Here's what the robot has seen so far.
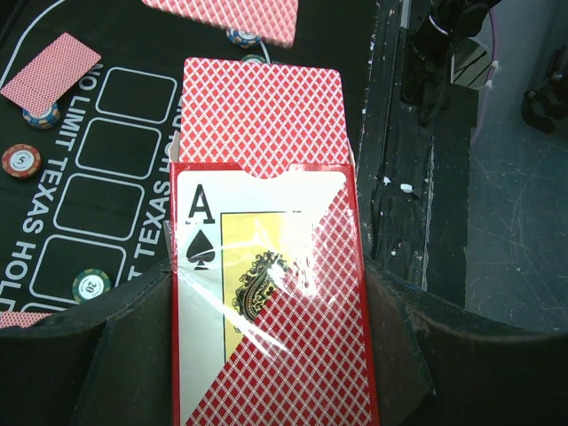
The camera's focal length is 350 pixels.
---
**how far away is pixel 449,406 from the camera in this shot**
64 mm.

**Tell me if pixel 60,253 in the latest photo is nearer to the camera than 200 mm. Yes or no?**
No.

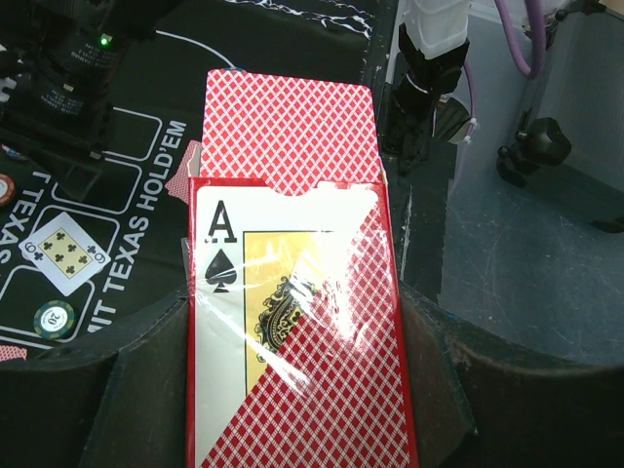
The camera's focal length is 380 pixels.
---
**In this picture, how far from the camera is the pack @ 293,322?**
110 mm.

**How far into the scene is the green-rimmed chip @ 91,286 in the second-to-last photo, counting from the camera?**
377 mm.

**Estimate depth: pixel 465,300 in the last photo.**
501 mm.

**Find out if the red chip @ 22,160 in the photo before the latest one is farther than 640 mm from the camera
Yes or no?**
No.

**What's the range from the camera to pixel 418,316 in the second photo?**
102 mm.

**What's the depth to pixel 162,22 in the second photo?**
588 mm.

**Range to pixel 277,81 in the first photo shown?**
135 mm.

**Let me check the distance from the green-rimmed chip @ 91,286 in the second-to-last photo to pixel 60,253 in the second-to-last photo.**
62 mm.

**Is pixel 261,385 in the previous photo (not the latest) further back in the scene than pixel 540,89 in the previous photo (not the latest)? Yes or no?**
No.

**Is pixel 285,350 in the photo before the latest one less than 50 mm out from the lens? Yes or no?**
No.

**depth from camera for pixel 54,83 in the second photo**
310 mm.

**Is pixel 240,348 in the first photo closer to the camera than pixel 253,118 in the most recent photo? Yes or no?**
Yes.

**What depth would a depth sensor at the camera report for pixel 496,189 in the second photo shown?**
572 mm.

